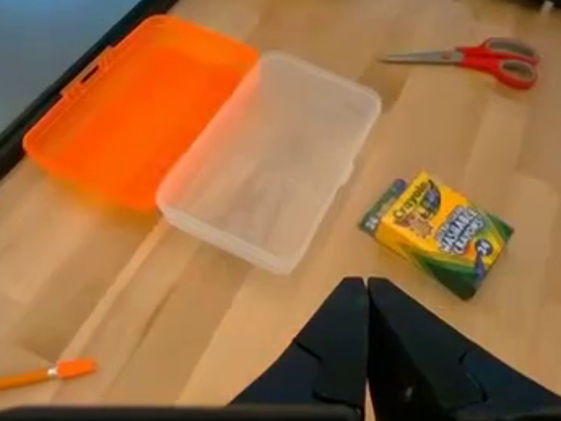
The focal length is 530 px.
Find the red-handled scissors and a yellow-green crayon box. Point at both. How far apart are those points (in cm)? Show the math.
Red-handled scissors: pixel (503, 57), depth: about 62.0 cm
Yellow-green crayon box: pixel (425, 220), depth: about 45.4 cm
Difference across the image: about 23.0 cm
Depth difference = 62.0 - 45.4 = 16.6 cm
Total distance = sqrt(difference across the image^2 + depth difference^2) = sqrt(23.0^2 + 16.6^2) = 28.4 cm
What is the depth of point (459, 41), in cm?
63.8
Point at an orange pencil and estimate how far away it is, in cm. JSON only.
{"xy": [70, 368], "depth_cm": 38.6}
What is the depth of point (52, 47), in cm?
178.6
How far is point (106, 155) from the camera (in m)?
0.490
